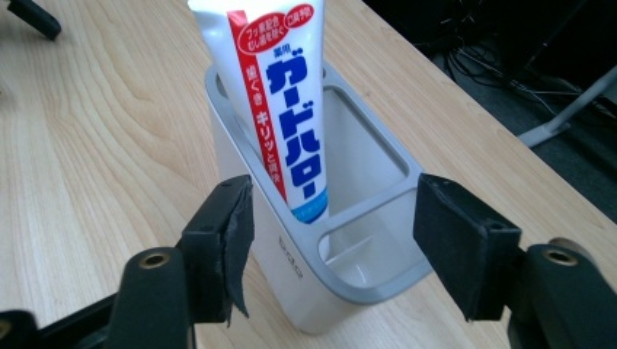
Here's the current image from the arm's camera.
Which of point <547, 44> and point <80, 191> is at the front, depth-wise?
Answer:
point <80, 191>
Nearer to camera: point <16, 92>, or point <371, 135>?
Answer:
point <371, 135>
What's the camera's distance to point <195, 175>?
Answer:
265 mm
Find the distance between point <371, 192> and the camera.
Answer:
187 mm
